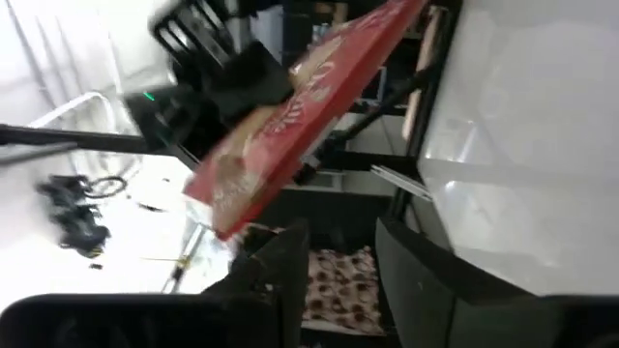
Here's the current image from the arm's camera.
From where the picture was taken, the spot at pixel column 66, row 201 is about two hundred thirty-five centimetres away.
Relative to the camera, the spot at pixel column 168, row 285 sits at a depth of two hundred ninety-eight centimetres.
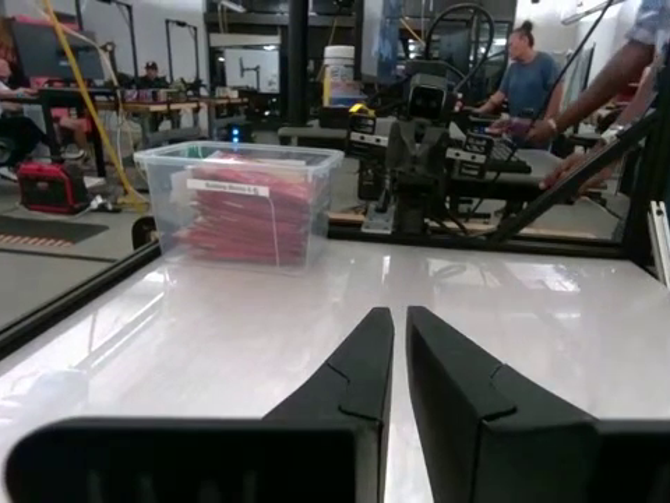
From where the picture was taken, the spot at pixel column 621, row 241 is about seventy-one centimetres away.
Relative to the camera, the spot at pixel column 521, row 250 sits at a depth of seventy-two centimetres.
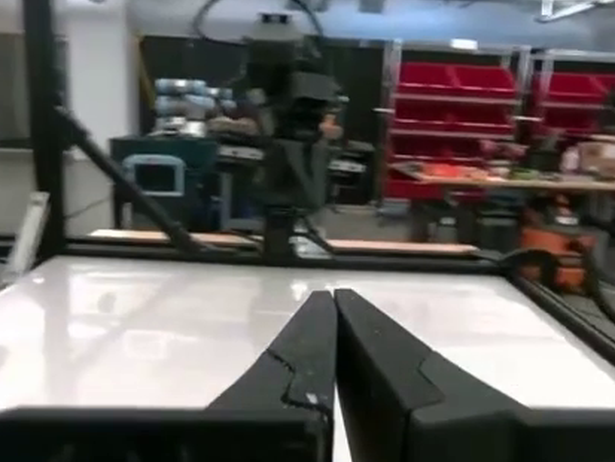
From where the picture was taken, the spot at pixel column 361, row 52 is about four hundred forty-four centimetres away.
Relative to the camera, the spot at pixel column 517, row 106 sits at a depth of four hundred thirty-five centimetres.
